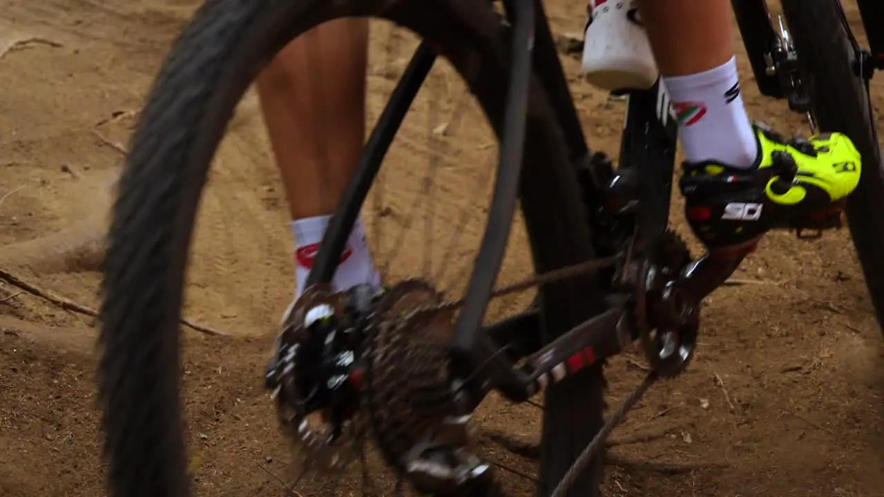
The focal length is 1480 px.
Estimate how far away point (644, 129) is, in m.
2.06
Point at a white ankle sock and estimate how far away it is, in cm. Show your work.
Position in the image: (713, 117)
Opposite edges: (693, 74), (741, 168)
Apparent size = √((741 − 693)² + (168 − 74)²) = 106 px
True size ≈ 14.1 cm
Depth = focal length × true size / apparent size = 1480 × 14.1 / 106 = 196.9 cm
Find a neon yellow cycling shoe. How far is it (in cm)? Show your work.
Position in the image: (771, 188)
Opposite edges: (686, 213), (859, 162)
Apparent size = √((859 − 686)² + (213 − 162)²) = 180 px
True size ≈ 24.8 cm
Depth = focal length × true size / apparent size = 1480 × 24.8 / 180 = 203.9 cm
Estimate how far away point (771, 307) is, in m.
2.95
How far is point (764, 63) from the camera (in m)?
2.24
